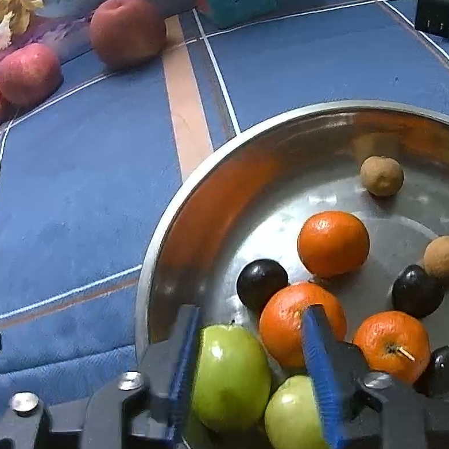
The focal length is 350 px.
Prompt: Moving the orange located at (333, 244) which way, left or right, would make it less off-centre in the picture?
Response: left

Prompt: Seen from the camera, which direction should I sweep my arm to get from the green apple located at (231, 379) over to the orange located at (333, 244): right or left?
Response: right

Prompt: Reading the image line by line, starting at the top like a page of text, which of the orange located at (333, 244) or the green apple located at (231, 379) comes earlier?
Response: the orange

